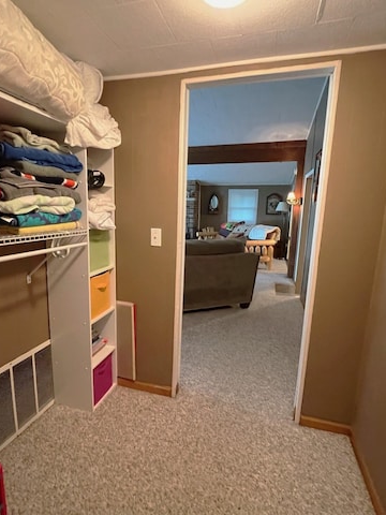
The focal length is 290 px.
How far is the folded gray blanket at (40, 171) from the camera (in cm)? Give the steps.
Endpoints: (10, 164), (76, 178)
Actual size ≈ 30.5 cm
Apparent size = sqrt((76 - 10)^2 + (178 - 164)^2) = 67 px
Distance = focal length * actual size / apparent size = 290 * 30.5 / 67 = 132.0 cm
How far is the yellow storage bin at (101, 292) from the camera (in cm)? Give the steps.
Endpoints: (100, 273), (100, 315)
Actual size ≈ 27.2 cm
Apparent size = 315 - 273 = 42 px
Distance = focal length * actual size / apparent size = 290 * 27.2 / 42 = 187.8 cm
